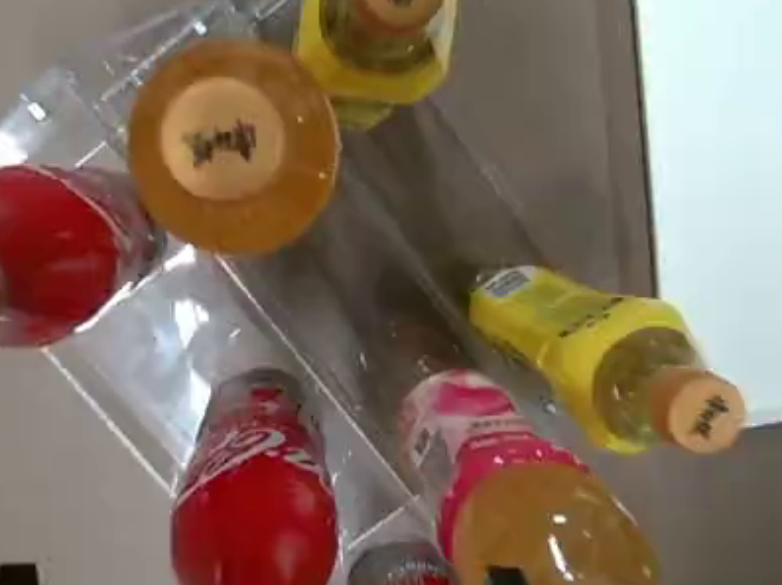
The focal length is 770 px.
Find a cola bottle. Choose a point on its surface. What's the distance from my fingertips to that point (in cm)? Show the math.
Where the fingertips would meet: at (266, 579), depth ≈ 15.6 cm
Cola bottle: at (253, 517), depth ≈ 20.8 cm
Ahead = object depth - fingertip depth = 20.8 - 15.6 = 5.2 cm
Right of the fingertips ≈ -0.6 cm
Down from the fingertips ≈ 0.0 cm
Straight-line distance = sqrt(ahead^2 + right^2 + down^2) = sqrt(5.2^2 + (-0.6)^2 + 0.0^2) = 5.2 cm
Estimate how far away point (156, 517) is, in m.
0.503
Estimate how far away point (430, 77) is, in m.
0.296
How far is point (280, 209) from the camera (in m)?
0.219
